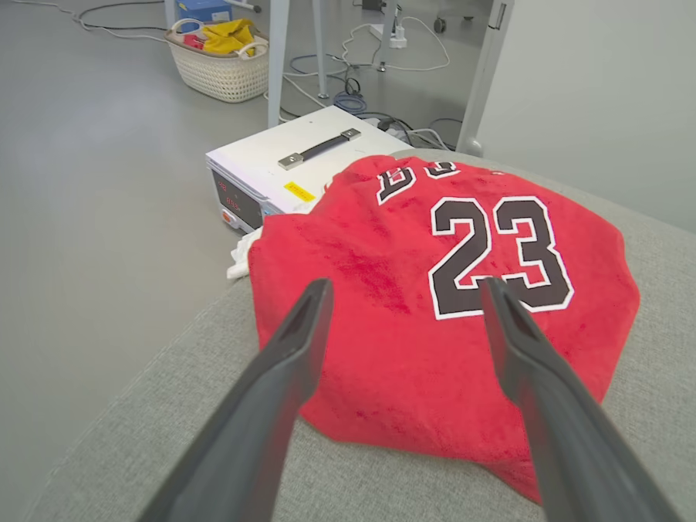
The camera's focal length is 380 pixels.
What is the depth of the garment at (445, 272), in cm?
23.0
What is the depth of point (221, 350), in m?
0.243
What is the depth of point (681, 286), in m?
0.297
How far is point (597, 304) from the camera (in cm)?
22.8
